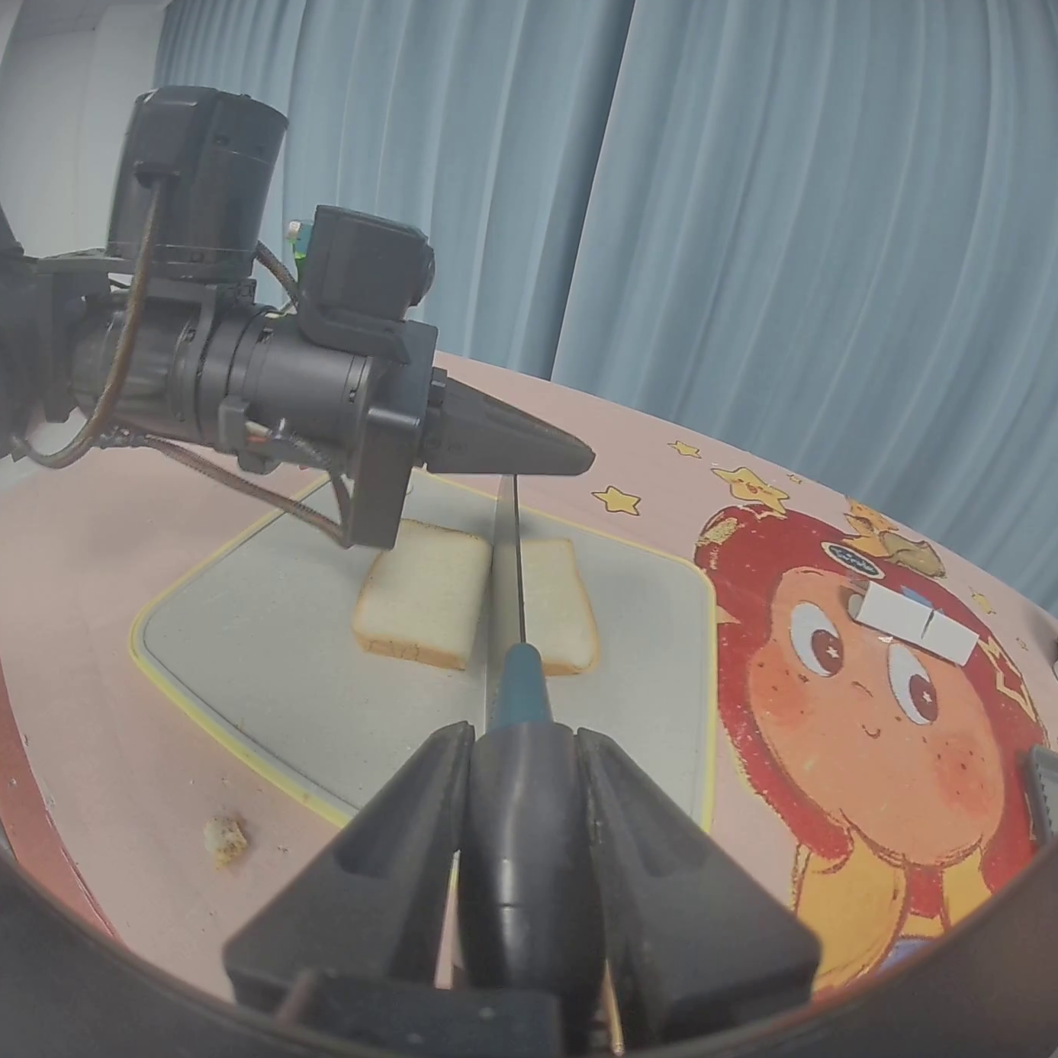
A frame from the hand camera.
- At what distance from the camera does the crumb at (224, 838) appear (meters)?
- Roughly 0.088 meters from the viewpoint.
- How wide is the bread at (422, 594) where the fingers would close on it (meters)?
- About 0.054 meters across.
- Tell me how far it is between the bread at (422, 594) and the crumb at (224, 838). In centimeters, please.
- Looks like 12.2 centimeters.
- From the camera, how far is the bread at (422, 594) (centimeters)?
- It's about 17.3 centimeters away.
